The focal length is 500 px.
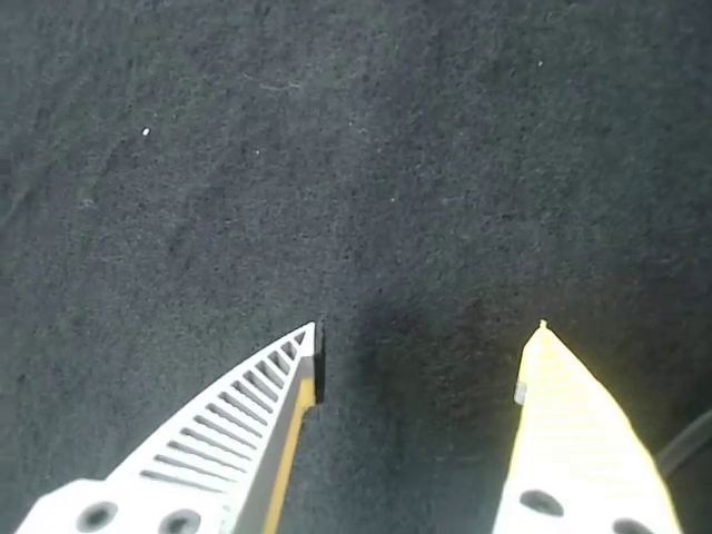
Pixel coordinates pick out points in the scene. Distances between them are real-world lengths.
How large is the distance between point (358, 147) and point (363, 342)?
0.171ft

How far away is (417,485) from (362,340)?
3.9 cm

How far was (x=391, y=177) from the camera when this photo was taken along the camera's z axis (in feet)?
0.44

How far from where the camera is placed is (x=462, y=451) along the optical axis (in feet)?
0.41

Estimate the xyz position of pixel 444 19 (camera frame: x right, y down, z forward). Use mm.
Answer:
(26, -62, 131)

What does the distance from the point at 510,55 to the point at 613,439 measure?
0.299ft

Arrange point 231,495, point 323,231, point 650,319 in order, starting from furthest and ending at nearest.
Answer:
1. point 323,231
2. point 650,319
3. point 231,495

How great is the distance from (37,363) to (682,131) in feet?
0.64

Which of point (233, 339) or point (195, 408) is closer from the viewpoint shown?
point (195, 408)

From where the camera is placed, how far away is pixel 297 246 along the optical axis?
0.461 feet

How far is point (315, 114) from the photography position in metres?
0.14

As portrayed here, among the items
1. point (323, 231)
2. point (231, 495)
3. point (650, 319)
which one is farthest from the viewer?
point (323, 231)

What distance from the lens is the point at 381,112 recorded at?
0.14 m

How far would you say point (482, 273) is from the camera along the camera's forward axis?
126 mm

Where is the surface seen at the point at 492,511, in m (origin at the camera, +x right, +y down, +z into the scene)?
(0.036, 0.061, 0.124)

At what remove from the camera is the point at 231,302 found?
146mm

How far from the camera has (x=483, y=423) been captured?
12.5 cm

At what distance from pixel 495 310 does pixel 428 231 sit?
26 millimetres

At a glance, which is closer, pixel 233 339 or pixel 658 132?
pixel 658 132

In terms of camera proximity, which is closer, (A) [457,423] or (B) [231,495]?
(B) [231,495]

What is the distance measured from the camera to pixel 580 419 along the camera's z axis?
8.9cm

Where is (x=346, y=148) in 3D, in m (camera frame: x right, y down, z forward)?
(0.000, -0.031, 0.137)

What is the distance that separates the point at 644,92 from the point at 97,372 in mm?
169
